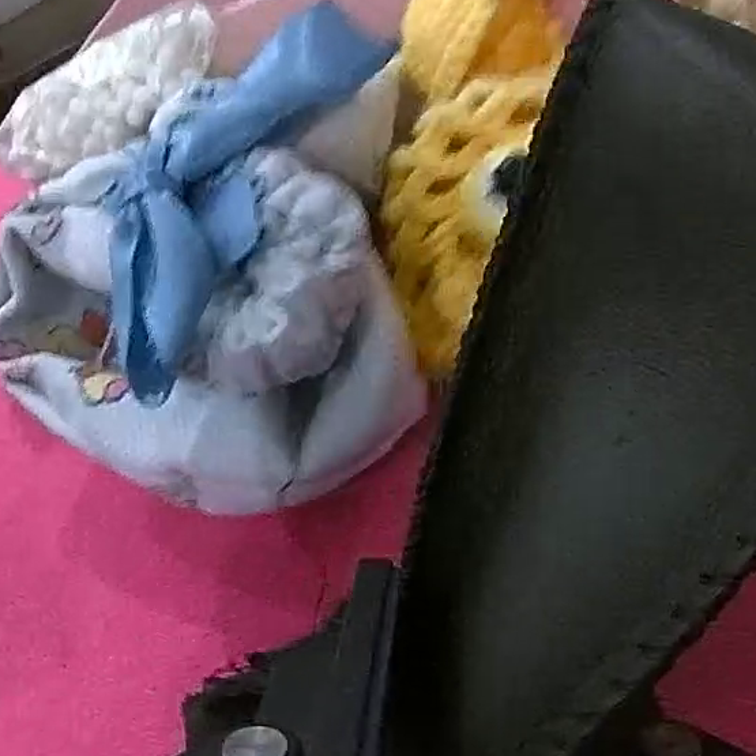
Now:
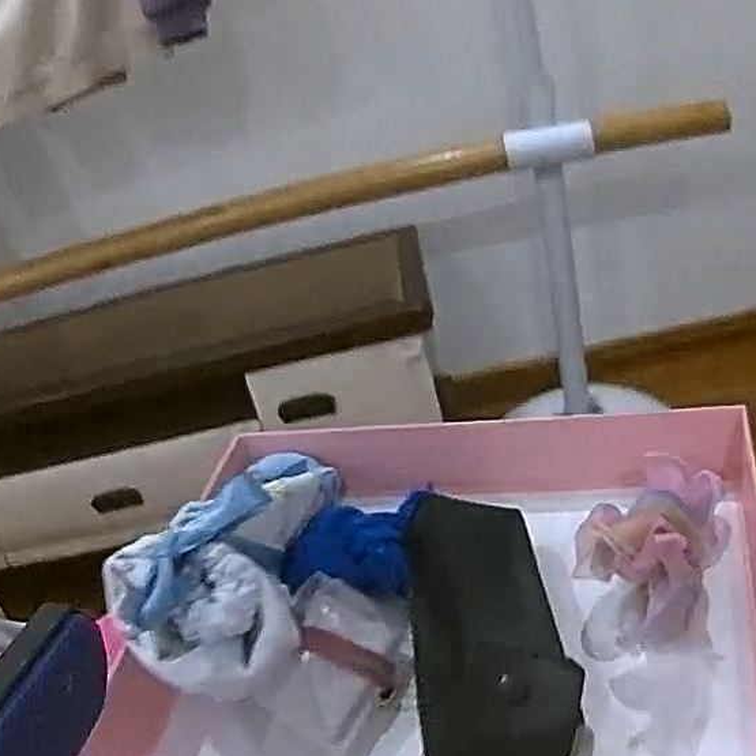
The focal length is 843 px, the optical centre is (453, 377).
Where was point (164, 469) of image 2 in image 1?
hidden
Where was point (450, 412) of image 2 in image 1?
hidden
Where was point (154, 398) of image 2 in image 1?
hidden
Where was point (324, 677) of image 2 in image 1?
out of view
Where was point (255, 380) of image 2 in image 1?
out of view
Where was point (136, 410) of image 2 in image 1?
hidden
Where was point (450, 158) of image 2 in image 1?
out of view
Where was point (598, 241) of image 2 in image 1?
out of view
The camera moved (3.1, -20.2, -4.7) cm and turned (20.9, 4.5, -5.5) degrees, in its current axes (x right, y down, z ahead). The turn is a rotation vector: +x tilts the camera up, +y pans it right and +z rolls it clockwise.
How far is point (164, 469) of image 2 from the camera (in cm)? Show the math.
Same point in image 1: hidden, so can't triangulate
Depth by eye ~ 145.2 cm
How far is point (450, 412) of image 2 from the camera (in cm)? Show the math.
Same point in image 1: hidden, so can't triangulate
Depth by eye ~ 190.4 cm
